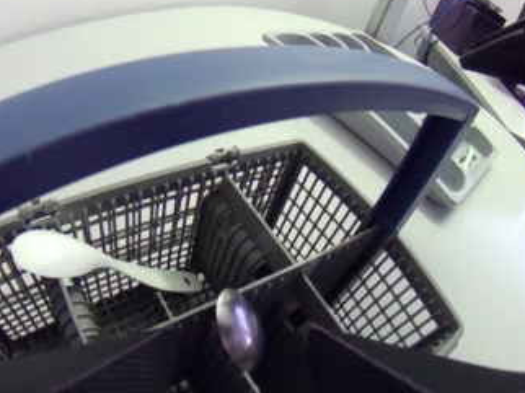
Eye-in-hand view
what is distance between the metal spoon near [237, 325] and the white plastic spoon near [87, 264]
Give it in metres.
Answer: roughly 0.078 metres
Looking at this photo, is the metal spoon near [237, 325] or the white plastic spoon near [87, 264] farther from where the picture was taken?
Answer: the white plastic spoon
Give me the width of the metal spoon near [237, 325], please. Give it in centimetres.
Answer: roughly 1.7 centimetres
